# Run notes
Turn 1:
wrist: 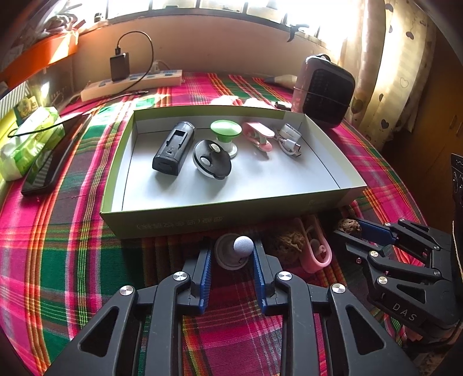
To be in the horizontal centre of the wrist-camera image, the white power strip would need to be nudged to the right.
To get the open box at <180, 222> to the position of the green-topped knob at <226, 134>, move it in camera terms 0.029 metres right, 0.078 metres up and 0.052 metres forward.
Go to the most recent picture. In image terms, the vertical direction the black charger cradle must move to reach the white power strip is up.
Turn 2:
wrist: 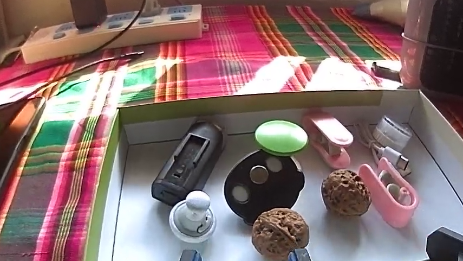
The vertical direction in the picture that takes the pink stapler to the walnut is down.
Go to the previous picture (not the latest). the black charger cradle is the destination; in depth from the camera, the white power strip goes closer
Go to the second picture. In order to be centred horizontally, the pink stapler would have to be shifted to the left.
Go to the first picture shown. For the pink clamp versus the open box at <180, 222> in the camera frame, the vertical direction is up.
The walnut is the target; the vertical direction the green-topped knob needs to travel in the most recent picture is down.
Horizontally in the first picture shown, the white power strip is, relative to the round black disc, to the left.
